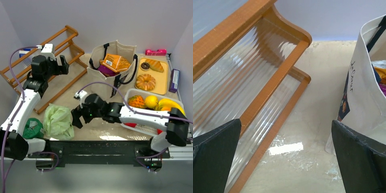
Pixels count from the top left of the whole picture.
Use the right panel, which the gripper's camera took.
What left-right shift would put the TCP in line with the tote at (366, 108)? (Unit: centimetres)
right by 12.6
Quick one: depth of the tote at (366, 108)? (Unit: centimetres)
25.5
